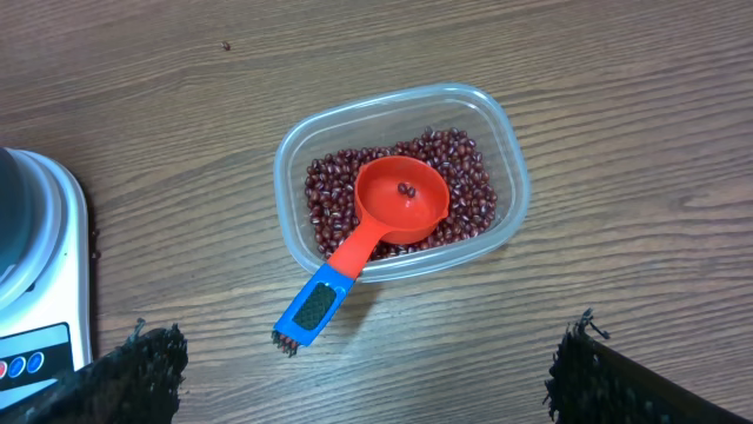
[request] Compute the distance along the gripper's forward axis from the finger tips to the orange scoop. Measure in metres.
[reply] about 0.178 metres
[request] Does the end effector need a leftward or rightward shift to align with the orange scoop?
[reply] right
[request] If the hand keeps moving straight where it points, how far until the fingertips are level with the scale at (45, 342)? Measure in metres.
[reply] about 0.146 metres
[request] Determine whether the scale is positioned to the right of the gripper in the frame.
[reply] no
